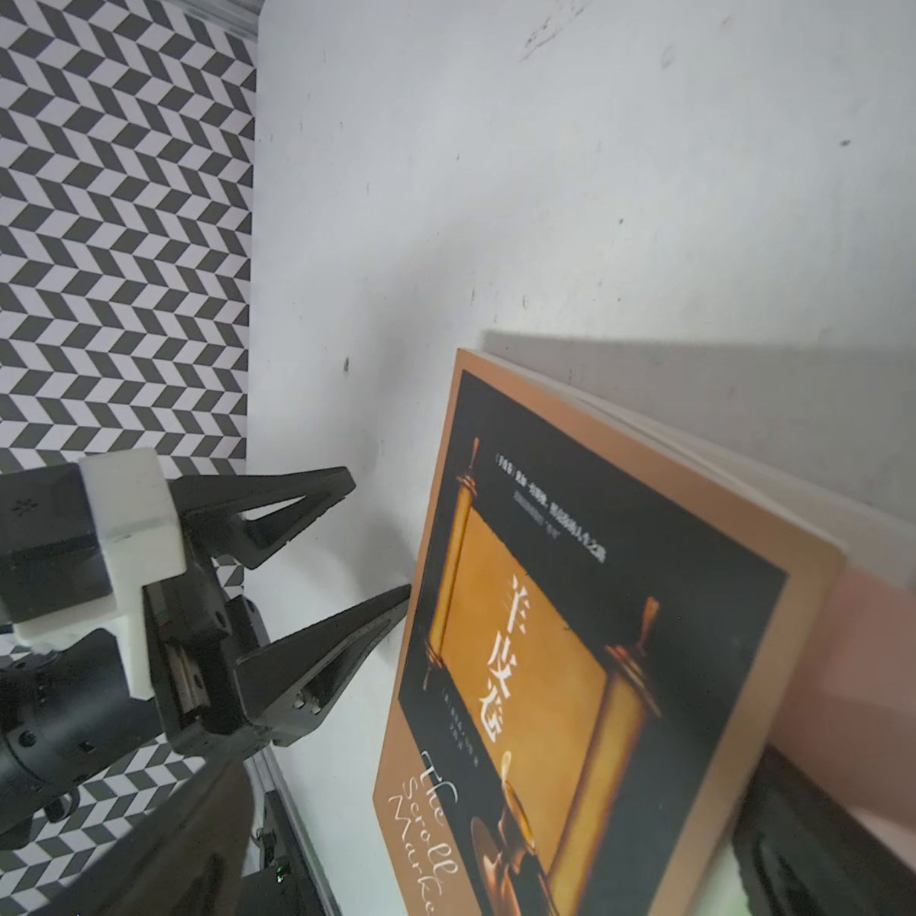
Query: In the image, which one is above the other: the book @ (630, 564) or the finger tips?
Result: the book @ (630, 564)
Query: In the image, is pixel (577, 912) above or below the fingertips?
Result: below
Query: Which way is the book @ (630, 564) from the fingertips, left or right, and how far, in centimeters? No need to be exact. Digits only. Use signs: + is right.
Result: 4
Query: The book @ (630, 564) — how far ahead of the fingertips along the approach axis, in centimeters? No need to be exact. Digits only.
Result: 2
